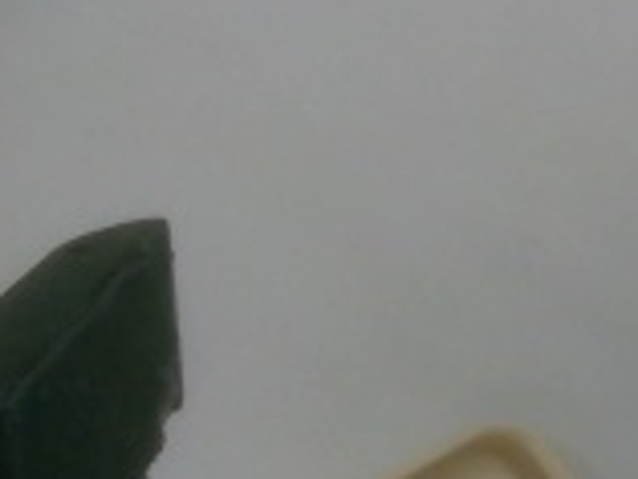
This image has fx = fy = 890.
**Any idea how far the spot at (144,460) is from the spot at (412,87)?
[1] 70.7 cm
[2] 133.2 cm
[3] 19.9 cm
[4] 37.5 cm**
3

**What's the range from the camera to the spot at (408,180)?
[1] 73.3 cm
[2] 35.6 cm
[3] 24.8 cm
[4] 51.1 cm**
3

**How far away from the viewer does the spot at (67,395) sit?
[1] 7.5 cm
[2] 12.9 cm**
1

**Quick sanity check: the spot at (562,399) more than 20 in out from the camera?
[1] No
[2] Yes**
1

